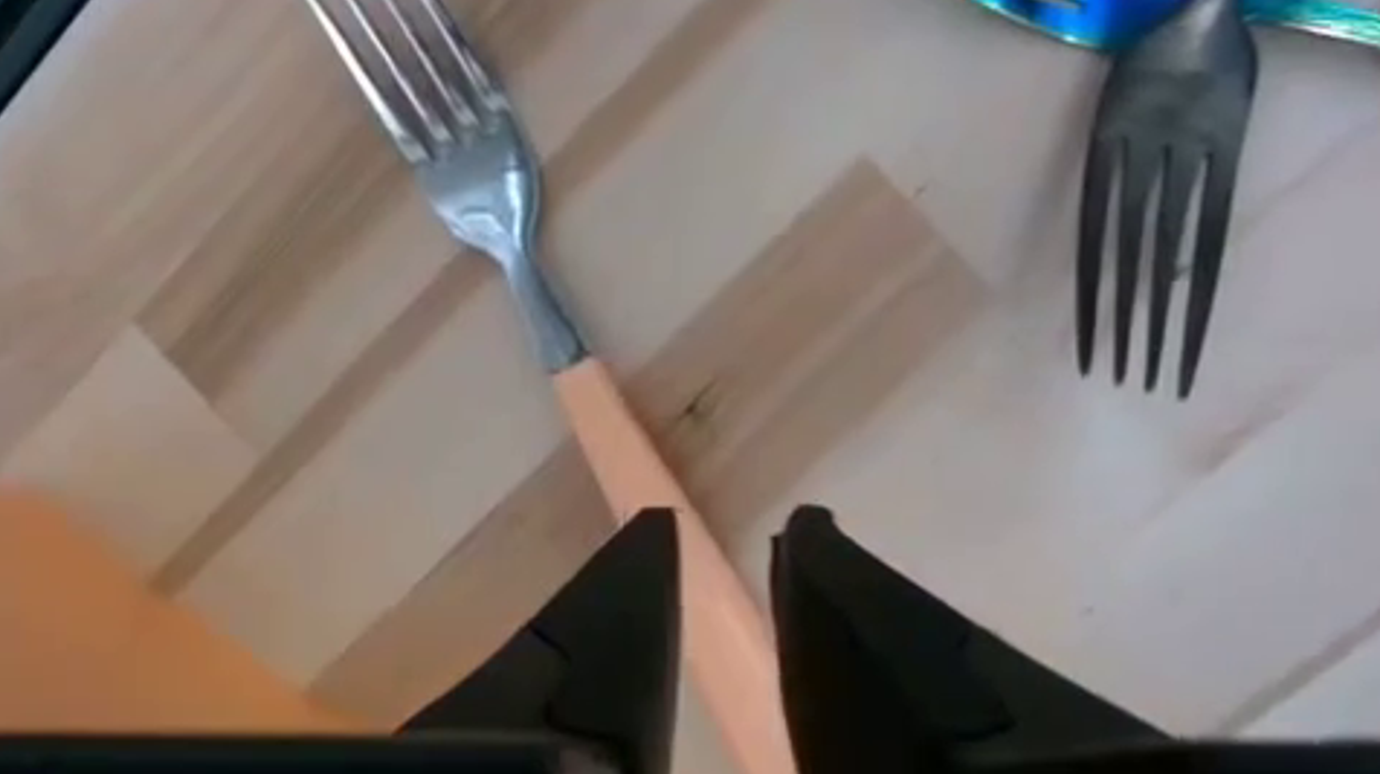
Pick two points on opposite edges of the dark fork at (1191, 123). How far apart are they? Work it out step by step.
Actual span ≈ 2.6 cm
Endpoints: (1099, 106), (1245, 134)
Span in pixels = √((1245 - 1099)² + (134 - 106)²) = 149 px
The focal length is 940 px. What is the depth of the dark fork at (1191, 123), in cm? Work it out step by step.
Depth = focal length · actual span / span in pixels = 940 · 2.6 / 149 = 16.4 cm
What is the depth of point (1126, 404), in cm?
17.7
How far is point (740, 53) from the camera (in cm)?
18.1
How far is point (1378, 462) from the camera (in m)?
0.171
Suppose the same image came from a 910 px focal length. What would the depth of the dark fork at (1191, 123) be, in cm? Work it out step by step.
Depth = focal length · actual span / span in pixels = 910 · 2.6 / 149 = 15.9 cm
